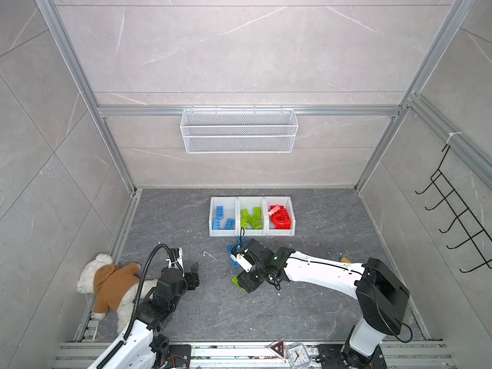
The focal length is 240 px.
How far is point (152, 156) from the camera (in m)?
1.121
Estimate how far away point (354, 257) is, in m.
0.982
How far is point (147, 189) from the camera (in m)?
1.234
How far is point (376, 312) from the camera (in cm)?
45.5
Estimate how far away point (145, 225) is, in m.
1.082
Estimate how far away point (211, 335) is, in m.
0.796
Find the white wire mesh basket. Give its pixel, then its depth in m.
(275, 134), 0.900 m
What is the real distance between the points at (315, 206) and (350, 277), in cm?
70.6
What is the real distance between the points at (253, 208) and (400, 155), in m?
0.650
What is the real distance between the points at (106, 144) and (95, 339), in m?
0.757
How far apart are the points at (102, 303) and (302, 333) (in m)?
0.688
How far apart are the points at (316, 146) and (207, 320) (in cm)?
85.6
